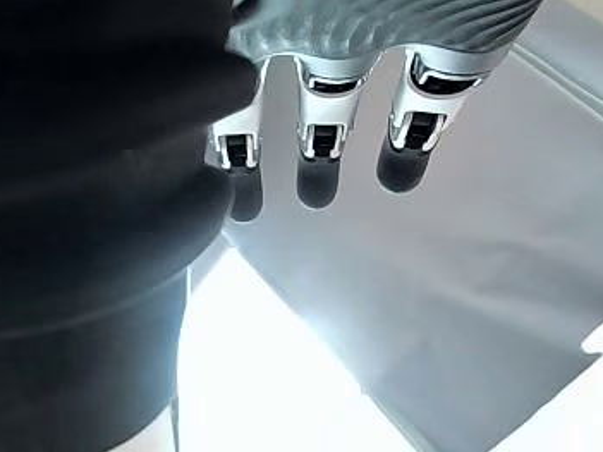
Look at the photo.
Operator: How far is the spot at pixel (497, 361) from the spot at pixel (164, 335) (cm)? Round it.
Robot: 114cm
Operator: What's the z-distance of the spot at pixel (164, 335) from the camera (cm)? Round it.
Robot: I'd estimate 7cm.
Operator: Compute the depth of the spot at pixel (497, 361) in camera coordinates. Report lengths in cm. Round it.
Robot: Depth: 110cm.
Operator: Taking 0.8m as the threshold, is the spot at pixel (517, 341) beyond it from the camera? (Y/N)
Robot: Y.
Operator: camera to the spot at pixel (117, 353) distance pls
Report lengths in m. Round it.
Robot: The camera is 0.06m from the spot at pixel (117, 353).
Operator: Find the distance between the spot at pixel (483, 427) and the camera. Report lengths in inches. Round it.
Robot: Depth: 41in.
